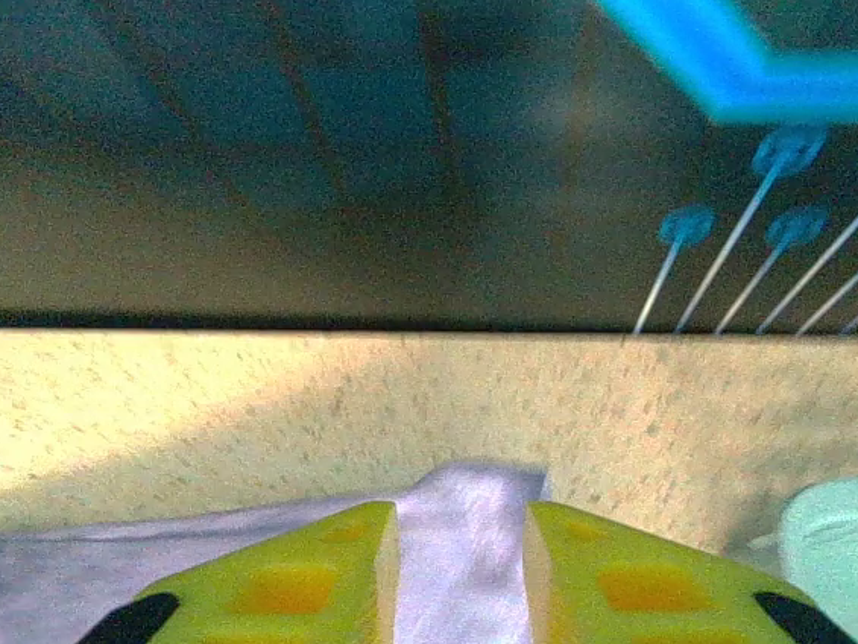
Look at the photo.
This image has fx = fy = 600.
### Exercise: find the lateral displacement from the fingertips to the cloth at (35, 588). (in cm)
17.8 to the left

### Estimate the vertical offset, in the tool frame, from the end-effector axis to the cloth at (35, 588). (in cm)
14.4 down

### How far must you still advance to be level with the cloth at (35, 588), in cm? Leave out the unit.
10.3

